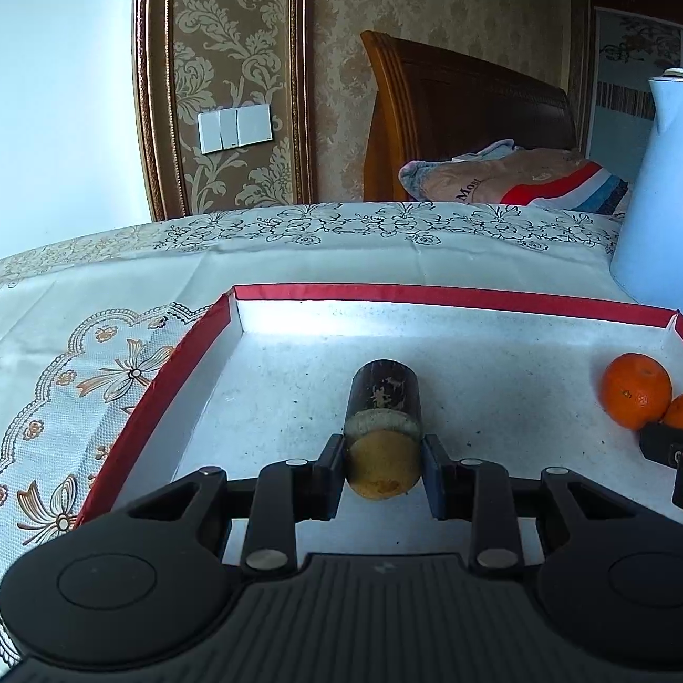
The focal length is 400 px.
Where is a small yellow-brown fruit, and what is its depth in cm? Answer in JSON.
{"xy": [382, 463], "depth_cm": 13.6}
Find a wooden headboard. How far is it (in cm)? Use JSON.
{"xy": [441, 103], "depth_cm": 107.2}
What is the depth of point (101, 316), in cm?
27.7
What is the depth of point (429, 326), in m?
0.25
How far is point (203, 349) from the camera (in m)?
0.21
